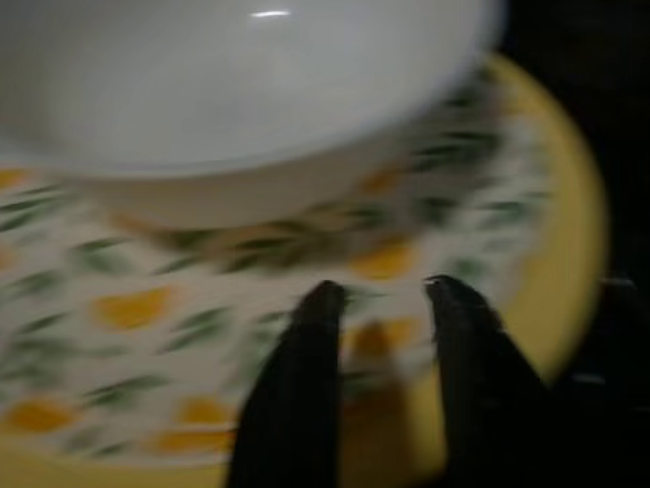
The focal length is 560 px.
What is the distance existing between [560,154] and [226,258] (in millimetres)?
109

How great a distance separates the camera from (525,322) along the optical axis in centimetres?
13.5

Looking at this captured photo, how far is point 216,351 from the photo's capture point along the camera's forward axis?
137mm

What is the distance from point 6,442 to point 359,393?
0.075 metres

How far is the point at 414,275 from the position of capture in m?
0.148

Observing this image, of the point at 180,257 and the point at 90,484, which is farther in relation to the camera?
the point at 180,257

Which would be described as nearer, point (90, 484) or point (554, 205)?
point (90, 484)

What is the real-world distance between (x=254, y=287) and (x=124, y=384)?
0.040 m

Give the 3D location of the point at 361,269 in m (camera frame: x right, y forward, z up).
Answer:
(0.010, 0.151, -0.007)

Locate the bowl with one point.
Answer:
(208, 49)

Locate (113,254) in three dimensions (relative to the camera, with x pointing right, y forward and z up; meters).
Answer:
(-0.060, 0.159, -0.003)

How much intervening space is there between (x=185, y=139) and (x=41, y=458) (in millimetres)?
101

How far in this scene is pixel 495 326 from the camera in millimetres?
84

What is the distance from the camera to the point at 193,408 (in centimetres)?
12.6

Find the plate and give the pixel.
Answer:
[482, 252]

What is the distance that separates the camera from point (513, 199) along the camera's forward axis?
0.163 metres

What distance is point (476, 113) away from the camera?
0.190 m

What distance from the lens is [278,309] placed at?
0.145m
